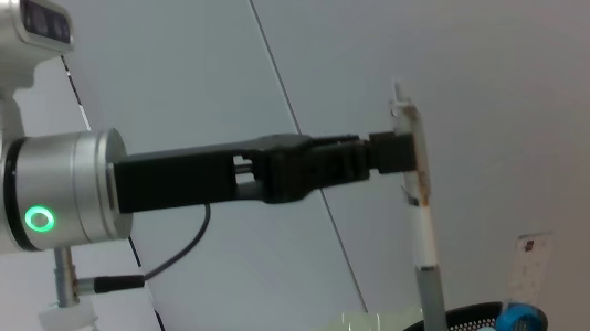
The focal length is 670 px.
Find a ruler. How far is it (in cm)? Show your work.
Position in the image: (533, 248)
Opposite edges: (513, 267), (545, 274)
Size in the image = sqrt((545 - 513)^2 + (274 - 267)^2) = 33 px
Real size: about 1.4 cm
Depth = focal length * real size / size in the image = 670 * 1.4 / 33 = 28.4 cm
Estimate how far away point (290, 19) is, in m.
0.600
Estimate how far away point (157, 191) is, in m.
0.284
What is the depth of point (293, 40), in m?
0.604
